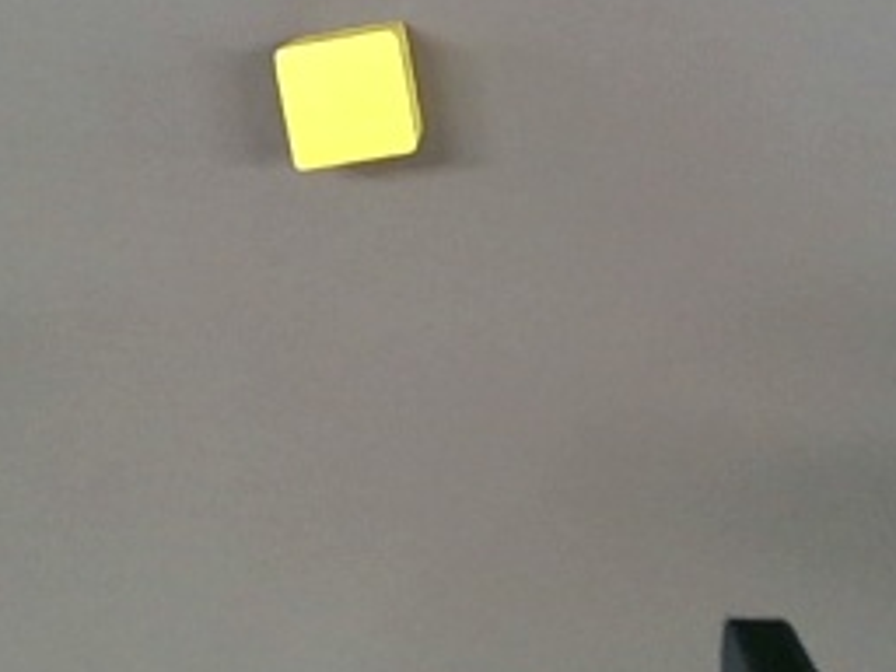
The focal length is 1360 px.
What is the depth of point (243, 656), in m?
0.628
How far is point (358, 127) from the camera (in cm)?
53.2
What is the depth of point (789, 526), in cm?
60.2
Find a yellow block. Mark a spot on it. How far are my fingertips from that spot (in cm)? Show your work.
Where the fingertips would meet: at (336, 652), depth ≈ 16.4 cm
Yellow block: at (348, 99), depth ≈ 53.0 cm
Forward = object depth − fingertip depth = 53.0 − 16.4 = 36.6 cm
Right of the fingertips ≈ -1.9 cm
Down from the fingertips ≈ -8.3 cm
Straight-line distance = √(forward² + right² + down²) = √(36.6² + (-1.9)² + (-8.3)²) = 37.6 cm
